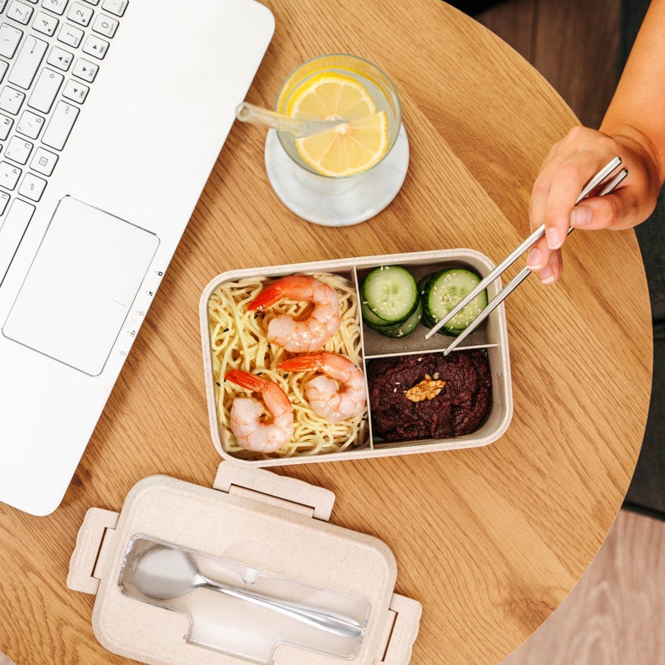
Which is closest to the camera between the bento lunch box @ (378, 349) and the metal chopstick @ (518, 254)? the metal chopstick
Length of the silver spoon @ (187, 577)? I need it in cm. 15.9 centimeters
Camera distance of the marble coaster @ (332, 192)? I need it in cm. 62.1 centimeters
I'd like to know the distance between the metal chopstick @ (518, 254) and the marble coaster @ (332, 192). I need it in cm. 14.0 centimeters
